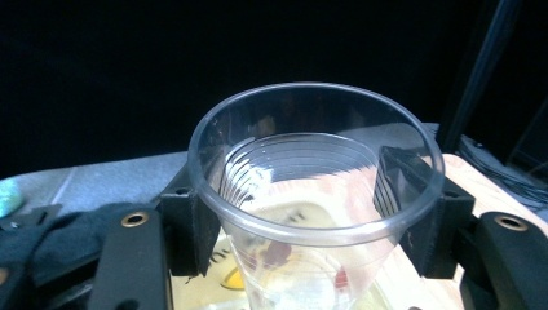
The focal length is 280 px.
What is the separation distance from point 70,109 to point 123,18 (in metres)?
0.405

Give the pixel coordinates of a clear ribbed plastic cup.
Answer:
[314, 194]

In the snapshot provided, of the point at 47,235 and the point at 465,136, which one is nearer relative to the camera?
the point at 47,235

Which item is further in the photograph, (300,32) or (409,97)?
(409,97)

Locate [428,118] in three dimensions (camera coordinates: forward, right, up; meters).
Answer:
(1.507, 0.834, 0.197)

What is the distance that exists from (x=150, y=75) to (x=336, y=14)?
737 millimetres

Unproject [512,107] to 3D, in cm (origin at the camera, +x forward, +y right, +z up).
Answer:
(119.2, 102.1, 20.1)

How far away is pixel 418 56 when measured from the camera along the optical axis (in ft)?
4.162

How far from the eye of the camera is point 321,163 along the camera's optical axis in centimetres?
15.3

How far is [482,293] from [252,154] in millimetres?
97

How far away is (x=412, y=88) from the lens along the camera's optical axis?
53.87 inches

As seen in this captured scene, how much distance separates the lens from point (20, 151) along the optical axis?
108.7cm

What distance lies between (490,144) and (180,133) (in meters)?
1.435

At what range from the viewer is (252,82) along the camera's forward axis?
3.776 ft

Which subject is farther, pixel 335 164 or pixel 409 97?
pixel 409 97

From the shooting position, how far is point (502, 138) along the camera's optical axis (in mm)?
1268

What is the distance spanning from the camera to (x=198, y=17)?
0.958 meters

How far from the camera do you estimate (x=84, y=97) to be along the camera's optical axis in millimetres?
1026
